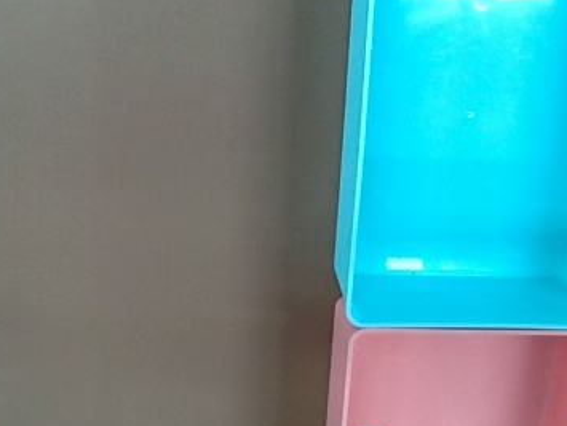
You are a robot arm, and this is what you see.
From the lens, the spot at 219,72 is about 534 mm away.
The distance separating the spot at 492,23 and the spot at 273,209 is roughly 247 mm.
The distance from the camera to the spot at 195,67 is 531 mm.
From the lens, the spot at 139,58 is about 523 mm away.
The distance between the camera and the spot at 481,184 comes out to 587 mm.
